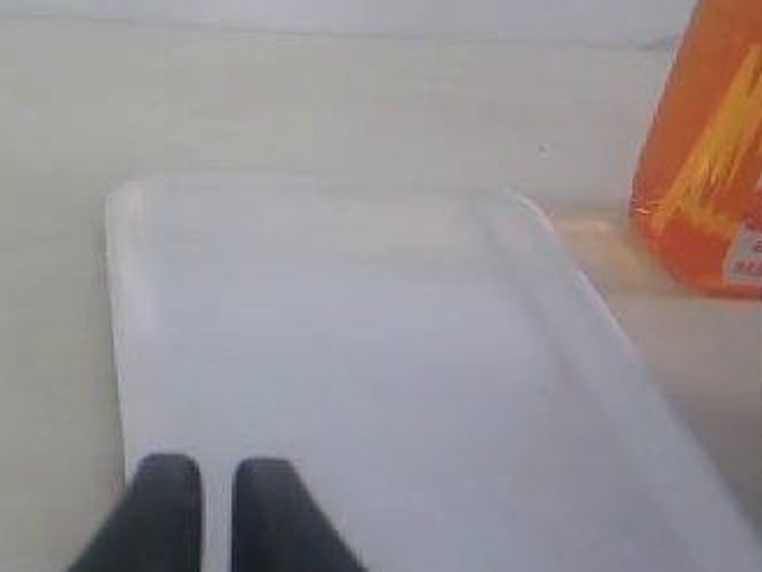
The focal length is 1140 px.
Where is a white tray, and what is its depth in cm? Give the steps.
Pixel: (411, 343)
Endpoints: (126, 433), (677, 420)
Size in the image = √((677 − 126)² + (433 − 420)²) = 551 px
Real size ≈ 19.7 cm
Depth = focal length × real size / size in the image = 1140 × 19.7 / 551 = 40.8 cm
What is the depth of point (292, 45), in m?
0.669
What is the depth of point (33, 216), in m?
0.489
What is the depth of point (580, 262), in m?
0.496
